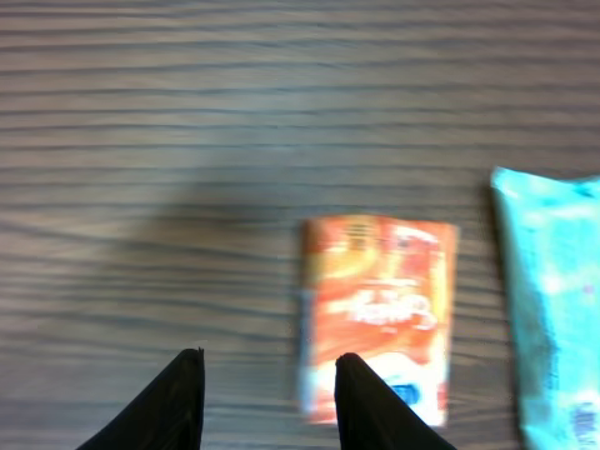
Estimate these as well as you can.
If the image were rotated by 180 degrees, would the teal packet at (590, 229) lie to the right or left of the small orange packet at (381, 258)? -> left
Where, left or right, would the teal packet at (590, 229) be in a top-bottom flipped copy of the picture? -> right
